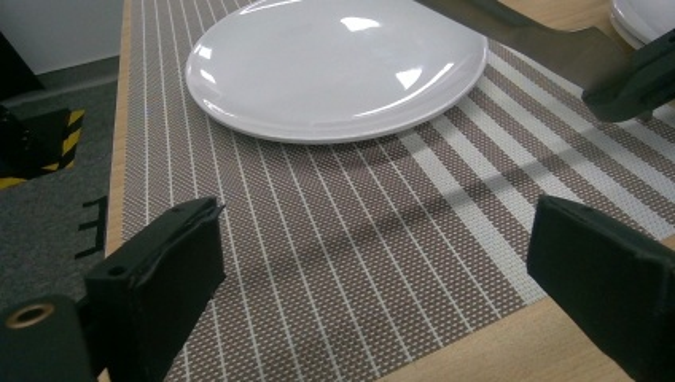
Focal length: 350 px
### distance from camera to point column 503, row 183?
About 6.7 in

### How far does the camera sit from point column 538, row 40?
About 5.7 in

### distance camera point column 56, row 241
About 36.6 in

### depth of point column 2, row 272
About 34.4 in

